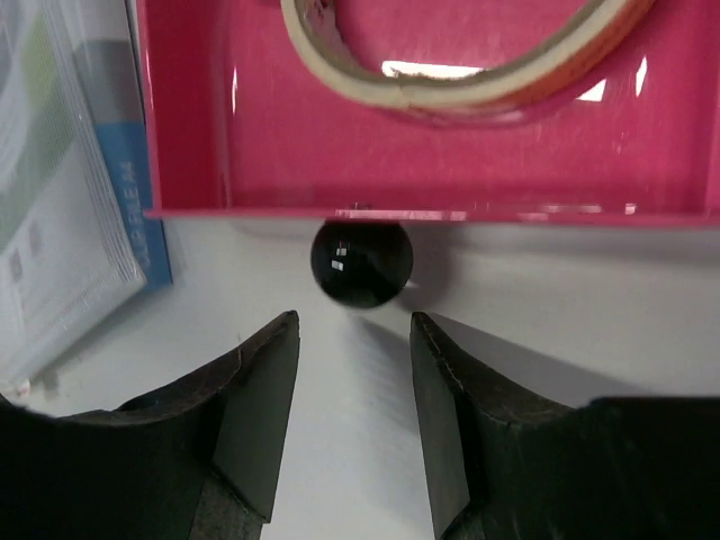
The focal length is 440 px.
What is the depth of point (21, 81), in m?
0.265
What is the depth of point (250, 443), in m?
0.091
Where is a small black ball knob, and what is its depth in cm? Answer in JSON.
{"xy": [361, 261], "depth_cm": 11.9}
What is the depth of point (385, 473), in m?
0.165
